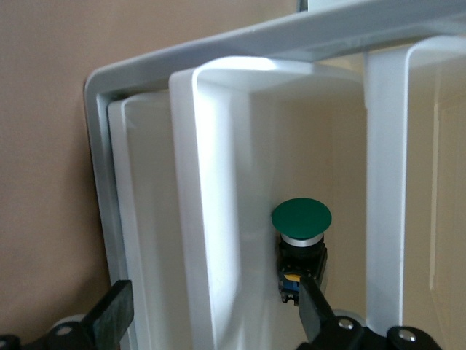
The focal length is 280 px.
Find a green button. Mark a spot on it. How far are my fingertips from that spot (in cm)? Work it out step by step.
Where the fingertips would meet: at (217, 285), depth: about 16.4 cm
Green button: at (300, 218), depth: about 18.7 cm
Forward = object depth - fingertip depth = 18.7 - 16.4 = 2.3 cm
Right of the fingertips: about 5.3 cm
Down from the fingertips: about -3.6 cm
Straight-line distance = sqrt(forward^2 + right^2 + down^2) = sqrt(2.3^2 + 5.3^2 + (-3.6)^2) = 6.8 cm
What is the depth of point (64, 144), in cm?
15.3
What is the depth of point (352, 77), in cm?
13.0
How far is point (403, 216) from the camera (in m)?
0.092
